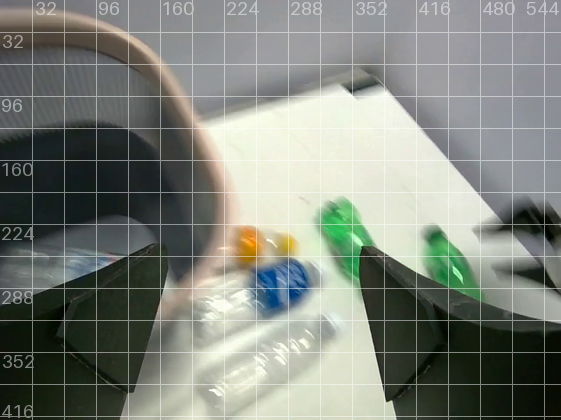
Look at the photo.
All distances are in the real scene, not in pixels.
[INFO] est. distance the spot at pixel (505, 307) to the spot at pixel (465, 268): 15 centimetres.
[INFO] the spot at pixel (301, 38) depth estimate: 65 centimetres.
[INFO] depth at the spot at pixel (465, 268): 57 centimetres.
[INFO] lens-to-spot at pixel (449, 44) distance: 73 centimetres.
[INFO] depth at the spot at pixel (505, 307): 63 centimetres.
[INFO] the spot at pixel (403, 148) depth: 76 centimetres.
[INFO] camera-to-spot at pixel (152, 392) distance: 43 centimetres.
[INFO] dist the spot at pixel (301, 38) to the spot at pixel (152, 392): 63 centimetres.
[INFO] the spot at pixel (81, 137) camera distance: 36 centimetres.
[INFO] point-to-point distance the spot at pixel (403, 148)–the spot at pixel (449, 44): 24 centimetres.
